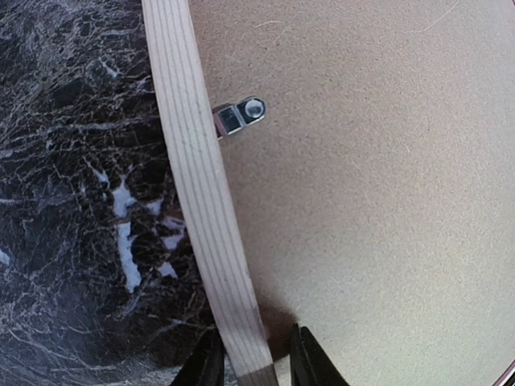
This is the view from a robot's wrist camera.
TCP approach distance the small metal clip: 29 millimeters.
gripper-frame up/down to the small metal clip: 75 millimeters up.
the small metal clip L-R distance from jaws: 5 millimeters left.
